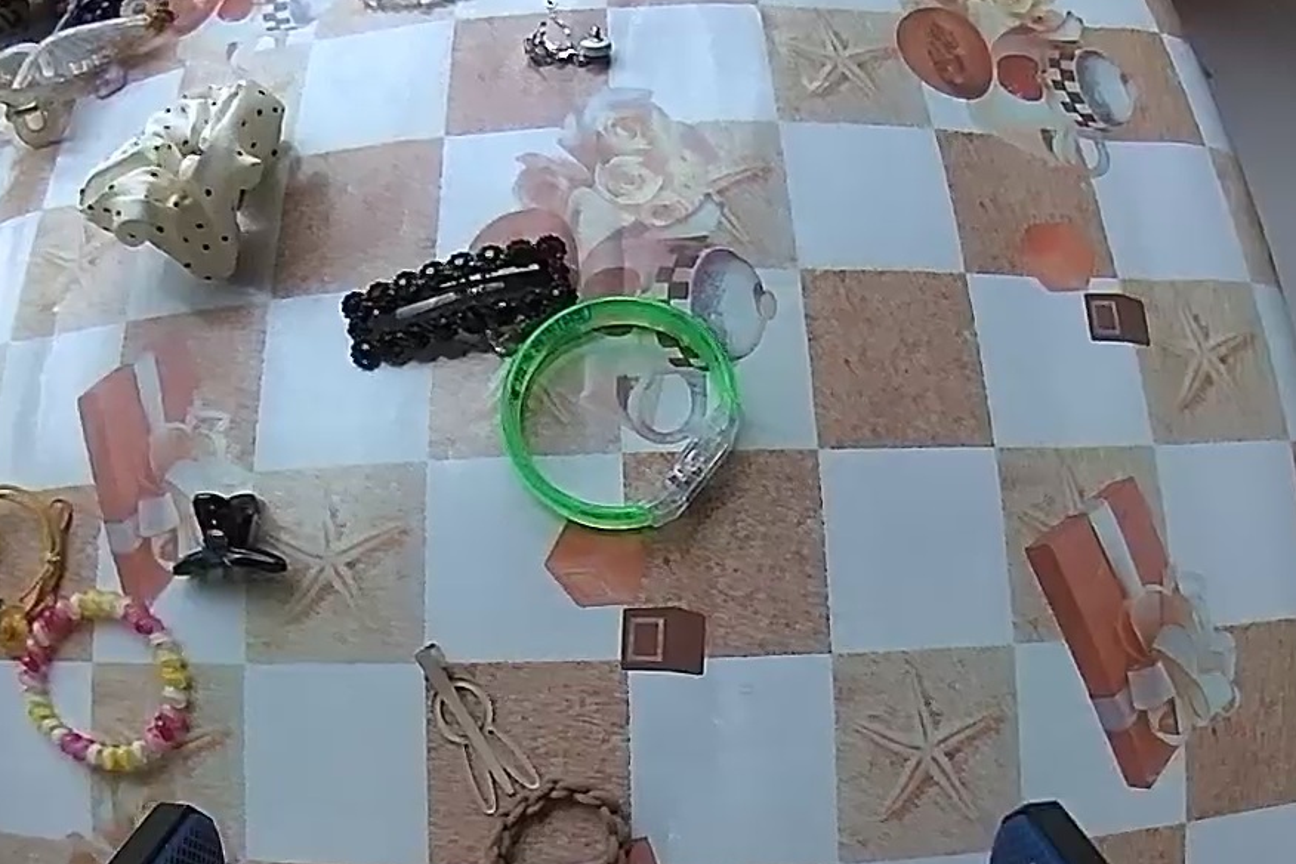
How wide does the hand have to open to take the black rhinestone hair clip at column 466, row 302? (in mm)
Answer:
34 millimetres.
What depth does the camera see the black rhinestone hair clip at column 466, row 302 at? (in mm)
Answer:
298 millimetres.
